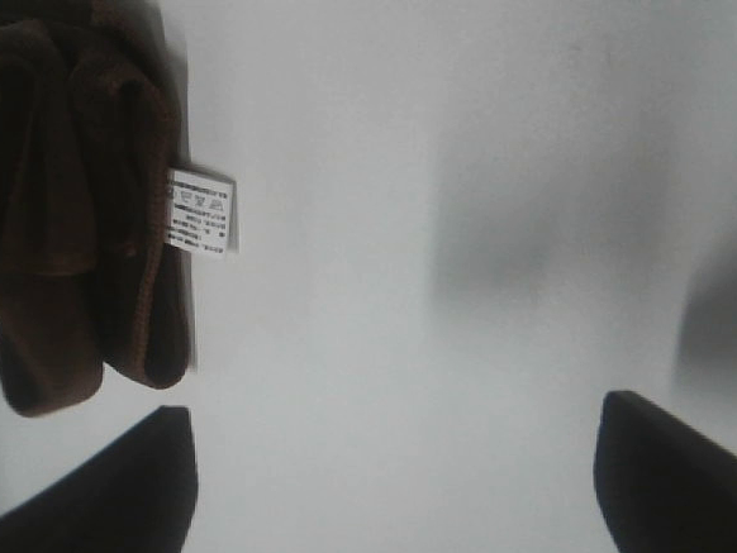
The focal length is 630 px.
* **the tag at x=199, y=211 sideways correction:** Left by 5.8 cm
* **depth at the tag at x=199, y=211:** 20.3 cm
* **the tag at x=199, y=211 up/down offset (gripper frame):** Up by 2.1 cm
